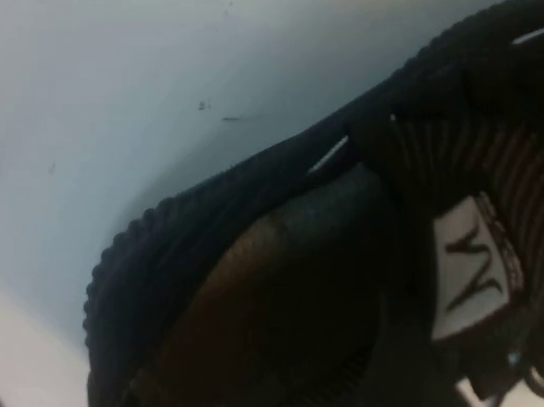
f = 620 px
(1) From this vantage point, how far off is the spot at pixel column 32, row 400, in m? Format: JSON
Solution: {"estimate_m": 0.247}
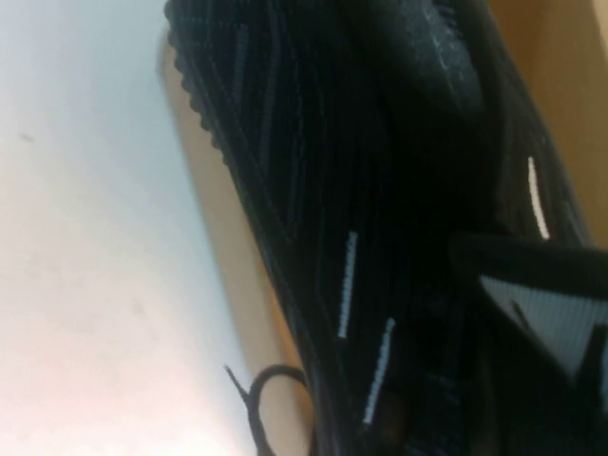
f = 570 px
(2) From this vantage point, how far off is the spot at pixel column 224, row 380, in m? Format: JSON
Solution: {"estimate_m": 0.358}
